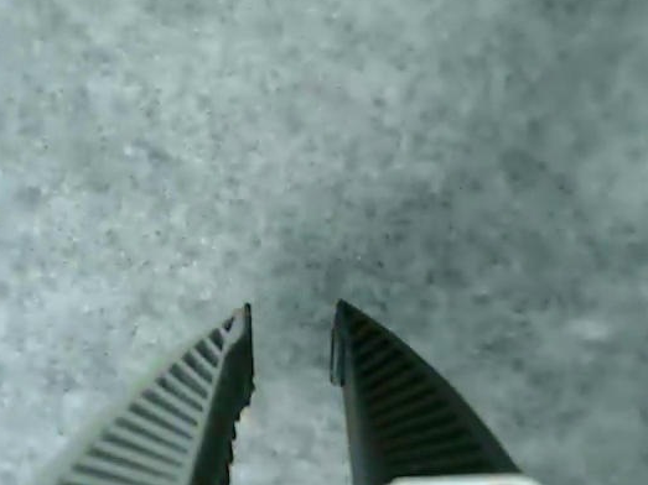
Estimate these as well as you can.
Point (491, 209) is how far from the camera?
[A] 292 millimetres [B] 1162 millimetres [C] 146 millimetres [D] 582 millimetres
C
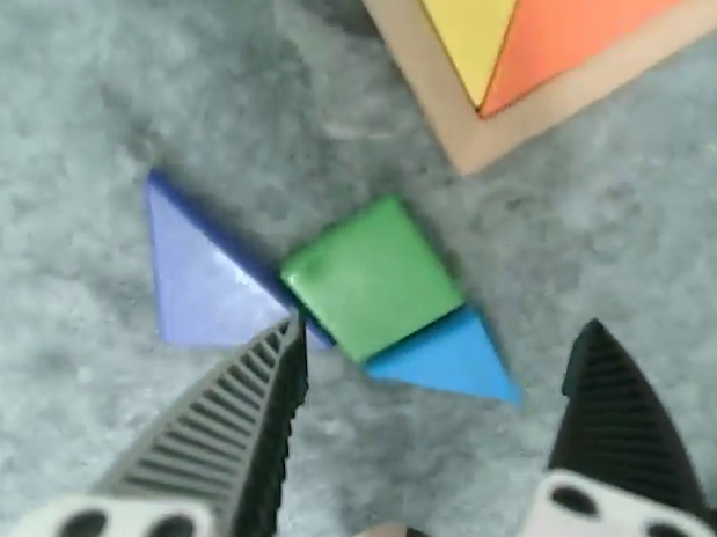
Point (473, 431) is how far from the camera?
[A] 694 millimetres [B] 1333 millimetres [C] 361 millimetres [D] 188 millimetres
D
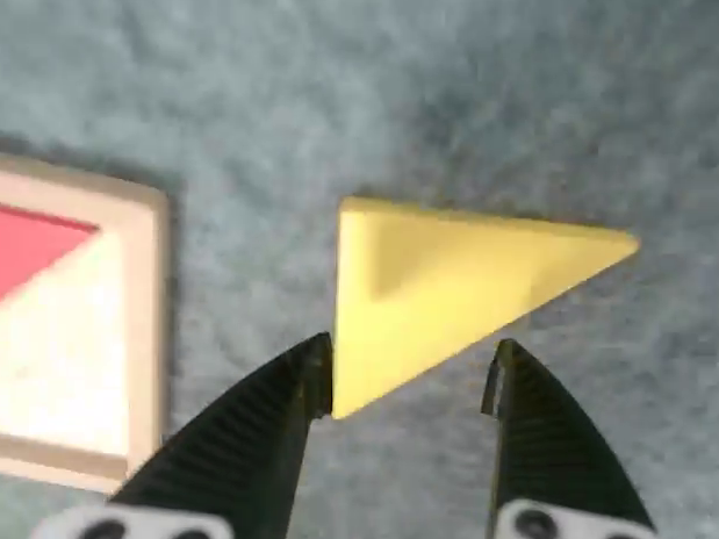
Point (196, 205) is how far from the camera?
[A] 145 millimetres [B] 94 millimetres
A
